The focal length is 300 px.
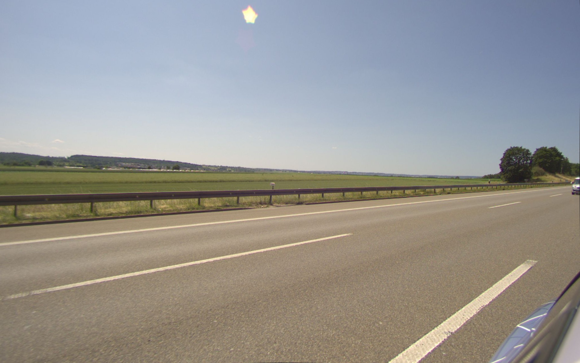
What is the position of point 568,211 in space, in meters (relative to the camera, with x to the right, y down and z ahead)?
(13.11, 1.49, 13.93)

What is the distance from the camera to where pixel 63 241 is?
22.5ft

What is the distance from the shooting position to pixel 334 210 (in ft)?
44.7

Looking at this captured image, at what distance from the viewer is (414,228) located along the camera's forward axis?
8822 mm

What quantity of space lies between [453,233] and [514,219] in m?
4.87

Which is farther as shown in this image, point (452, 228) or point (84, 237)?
point (452, 228)

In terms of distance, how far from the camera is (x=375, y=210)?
44.7ft

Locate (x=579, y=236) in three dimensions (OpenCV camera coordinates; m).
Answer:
(7.80, 1.48, 7.96)

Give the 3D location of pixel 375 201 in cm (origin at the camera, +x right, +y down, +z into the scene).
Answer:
(553, 142, 1853)

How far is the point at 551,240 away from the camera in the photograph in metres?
7.26

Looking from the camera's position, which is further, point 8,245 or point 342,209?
point 342,209

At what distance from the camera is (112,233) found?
25.5 feet

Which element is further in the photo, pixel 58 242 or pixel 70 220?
pixel 70 220

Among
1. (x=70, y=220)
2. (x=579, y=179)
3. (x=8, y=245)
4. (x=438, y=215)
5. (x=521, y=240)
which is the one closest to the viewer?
(x=8, y=245)

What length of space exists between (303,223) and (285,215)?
2.24 metres

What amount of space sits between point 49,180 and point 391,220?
63.4 meters

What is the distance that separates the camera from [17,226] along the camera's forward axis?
28.5 ft

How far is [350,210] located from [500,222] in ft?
18.3

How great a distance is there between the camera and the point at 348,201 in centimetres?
1838

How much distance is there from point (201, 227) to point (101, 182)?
58.7 m

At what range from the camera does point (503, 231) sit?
27.7 ft

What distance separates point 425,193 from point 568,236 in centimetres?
1831

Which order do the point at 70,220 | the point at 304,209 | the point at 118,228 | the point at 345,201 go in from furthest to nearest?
the point at 345,201 → the point at 304,209 → the point at 70,220 → the point at 118,228
